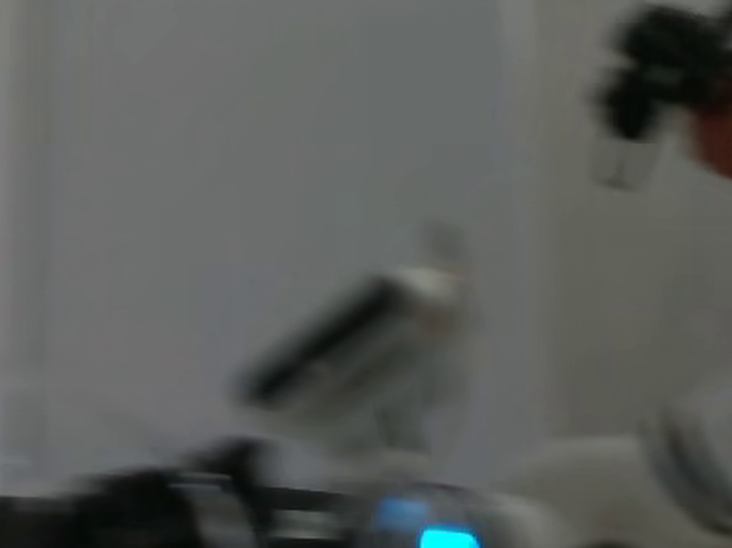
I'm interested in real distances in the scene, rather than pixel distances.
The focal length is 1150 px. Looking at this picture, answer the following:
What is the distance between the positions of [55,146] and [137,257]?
0.116 metres

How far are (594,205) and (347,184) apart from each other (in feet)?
3.656

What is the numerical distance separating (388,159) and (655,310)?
3.648 feet

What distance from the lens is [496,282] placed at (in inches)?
31.88

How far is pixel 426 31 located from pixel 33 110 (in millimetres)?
319

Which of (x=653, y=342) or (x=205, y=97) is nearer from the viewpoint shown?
(x=205, y=97)

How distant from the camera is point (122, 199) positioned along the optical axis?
2.889 ft

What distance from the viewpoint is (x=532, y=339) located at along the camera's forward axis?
0.800 m

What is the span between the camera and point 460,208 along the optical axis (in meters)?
0.823

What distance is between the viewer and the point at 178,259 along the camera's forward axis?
862 mm

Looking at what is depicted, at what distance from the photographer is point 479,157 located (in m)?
0.826

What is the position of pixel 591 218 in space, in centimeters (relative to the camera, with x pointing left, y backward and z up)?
(-36.8, -188.6, 9.2)

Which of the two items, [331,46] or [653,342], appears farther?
[653,342]

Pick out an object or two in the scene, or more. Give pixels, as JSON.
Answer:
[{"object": "blue light", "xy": [447, 547]}]

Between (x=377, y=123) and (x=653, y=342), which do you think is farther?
(x=653, y=342)

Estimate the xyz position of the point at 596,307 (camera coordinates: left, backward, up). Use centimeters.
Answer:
(-37.3, -186.7, -5.3)

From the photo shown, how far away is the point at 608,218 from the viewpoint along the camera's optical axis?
1.881 m

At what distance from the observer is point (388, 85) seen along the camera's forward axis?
2.783 ft
